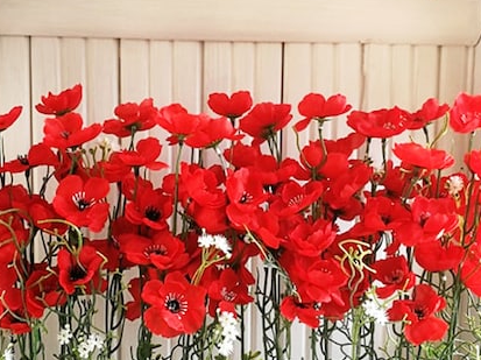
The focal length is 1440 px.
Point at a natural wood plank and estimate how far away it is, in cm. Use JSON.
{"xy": [186, 5], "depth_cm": 126.6}
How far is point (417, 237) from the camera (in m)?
1.123
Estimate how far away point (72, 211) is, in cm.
110.6
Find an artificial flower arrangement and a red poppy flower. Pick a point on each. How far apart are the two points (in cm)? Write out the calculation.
Artificial flower arrangement: pixel (207, 262), depth: about 112.0 cm
Red poppy flower: pixel (155, 251), depth: about 113.0 cm
Difference across the image: about 4.2 cm
Depth difference = 113.0 - 112.0 = 1.0 cm
Distance = sqrt(difference across the image^2 + depth difference^2) = sqrt(4.2^2 + 1.0^2) = 4.3 cm
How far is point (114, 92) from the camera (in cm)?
128.4
